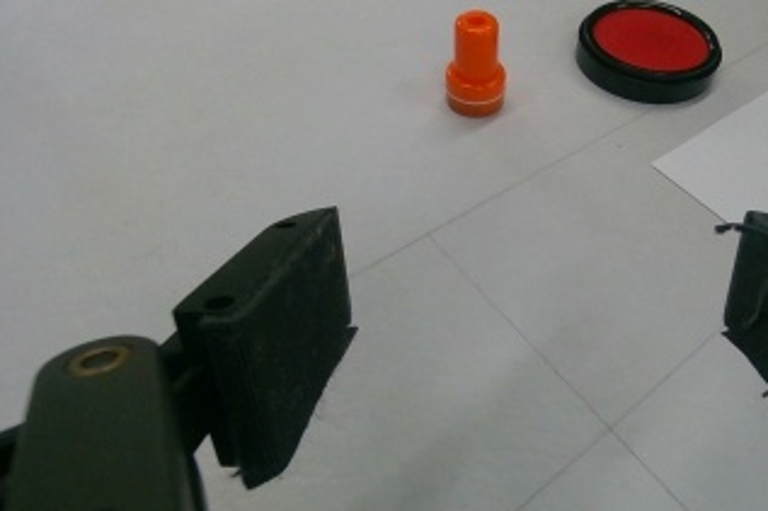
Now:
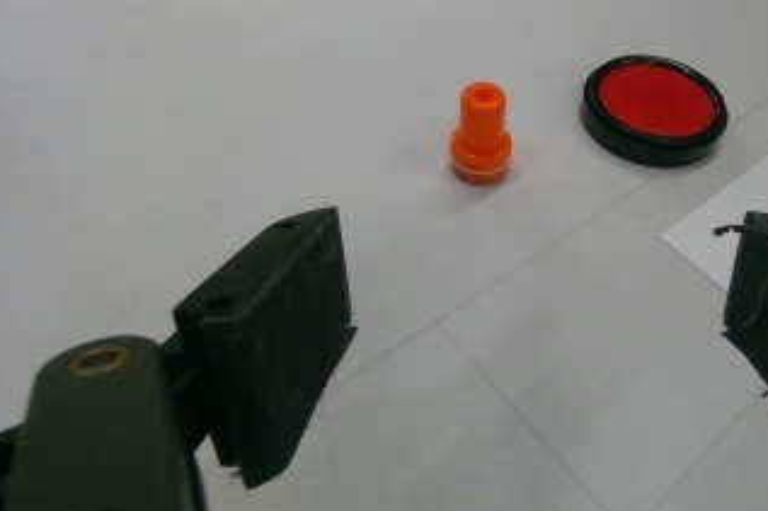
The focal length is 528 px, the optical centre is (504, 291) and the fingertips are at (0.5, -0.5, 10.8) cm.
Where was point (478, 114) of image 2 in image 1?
[472, 40]
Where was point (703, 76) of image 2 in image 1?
[697, 18]
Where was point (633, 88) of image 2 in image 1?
[628, 29]
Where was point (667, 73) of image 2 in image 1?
[662, 17]
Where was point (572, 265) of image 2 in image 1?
[564, 188]
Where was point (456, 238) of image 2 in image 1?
[450, 163]
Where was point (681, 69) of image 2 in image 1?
[676, 12]
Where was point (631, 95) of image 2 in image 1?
[625, 36]
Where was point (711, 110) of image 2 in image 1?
[705, 48]
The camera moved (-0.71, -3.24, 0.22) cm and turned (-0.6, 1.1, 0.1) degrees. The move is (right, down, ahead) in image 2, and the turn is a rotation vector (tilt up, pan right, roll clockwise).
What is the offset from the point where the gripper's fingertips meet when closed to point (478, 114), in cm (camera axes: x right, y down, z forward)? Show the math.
Match in image 1: (472, 40)
Lens distortion: small
Corrected for the turn = (472, 40) rotated by (0.6, -1.1, -0.1) degrees = (461, 33)
Shift in y = 33 - 114 = -81 px
Pixels from centre = 33 - 291 = -258 px
Depth = (focal length * move down - pixels from centre * move ahead) / shift = (528 * (-3.24) - (-258) * 0.22) / (-81) = (-1710.72 - (-56.76)) / (-81) = -1653.96 / (-81) = 20.4 cm
Right of the camera = (x - centre x) * depth / focal length = (478 - 504) * 20.4 / 528 = -1.0 cm
Down from the camera = (y - centre y) * depth / focal length = (114 - 291) * 20.4 / 528 = -6.8 cm
From the fingertips = (right, down, depth) - fingertips = (-1.0, -6.8, 20.4) - (0.5, -0.5, 10.8) = (-1.5, -6.3, 9.6) cm
Would closing now pinch that exact spot? no
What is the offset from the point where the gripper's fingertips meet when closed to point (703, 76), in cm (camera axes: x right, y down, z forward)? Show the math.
Match in image 1: (697, 18)
Lens distortion: small
Corrected for the turn = (697, 18) rotated by (0.6, -1.1, -0.1) degrees = (686, 13)
Shift in y = 13 - 76 = -63 px
Pixels from centre = 13 - 291 = -278 px
Depth = (focal length * move down - pixels from centre * move ahead) / shift = (528 * (-3.24) - (-278) * 0.22) / (-63) = (-1710.72 - (-61.16)) / (-63) = -1649.56 / (-63) = 26.2 cm
Right of the camera: about 10.0 cm
Down from the camera: about -10.8 cm
From the fingertips = (right, down, depth) - fingertips = (10.0, -10.8, 26.2) - (0.5, -0.5, 10.8) = (9.5, -10.3, 15.4) cm
Would closing now pinch that exact spot? no
